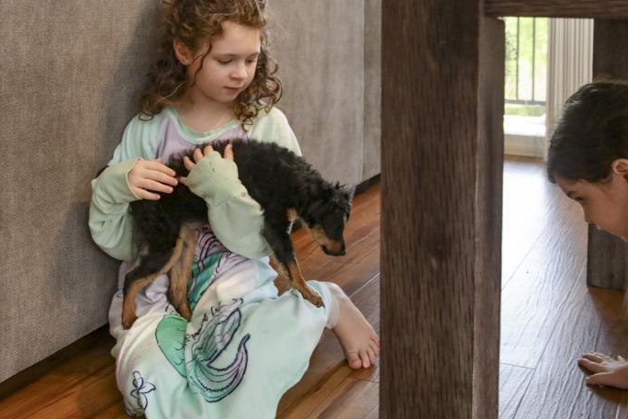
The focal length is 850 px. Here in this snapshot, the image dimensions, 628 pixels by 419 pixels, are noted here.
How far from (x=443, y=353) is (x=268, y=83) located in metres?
1.16

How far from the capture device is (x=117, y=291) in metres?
1.51

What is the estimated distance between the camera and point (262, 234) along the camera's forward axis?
1410 millimetres

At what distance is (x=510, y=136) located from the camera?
3510mm

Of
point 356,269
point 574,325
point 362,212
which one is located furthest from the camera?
point 362,212

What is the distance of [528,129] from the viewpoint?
11.8ft

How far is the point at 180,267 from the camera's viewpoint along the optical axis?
1.47m

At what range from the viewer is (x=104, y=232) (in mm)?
1406

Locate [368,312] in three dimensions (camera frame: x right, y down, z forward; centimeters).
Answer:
(11, 21, 174)

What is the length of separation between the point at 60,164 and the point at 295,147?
1.46 feet

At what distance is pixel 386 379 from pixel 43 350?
776mm

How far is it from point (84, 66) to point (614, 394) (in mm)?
1010

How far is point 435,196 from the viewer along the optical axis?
73 centimetres

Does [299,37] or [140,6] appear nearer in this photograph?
[140,6]

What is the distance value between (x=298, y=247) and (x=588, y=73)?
1.68m

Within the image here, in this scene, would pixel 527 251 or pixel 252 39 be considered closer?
pixel 252 39

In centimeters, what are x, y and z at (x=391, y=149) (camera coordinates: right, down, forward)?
(7, -5, 74)

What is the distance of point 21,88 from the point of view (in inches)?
49.1

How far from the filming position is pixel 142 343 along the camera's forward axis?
137 cm

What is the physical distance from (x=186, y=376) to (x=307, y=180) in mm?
362

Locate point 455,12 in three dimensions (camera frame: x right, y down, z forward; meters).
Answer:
(0.12, -0.16, 0.69)

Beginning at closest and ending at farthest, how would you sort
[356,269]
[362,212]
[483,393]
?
1. [483,393]
2. [356,269]
3. [362,212]

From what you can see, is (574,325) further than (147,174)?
Yes
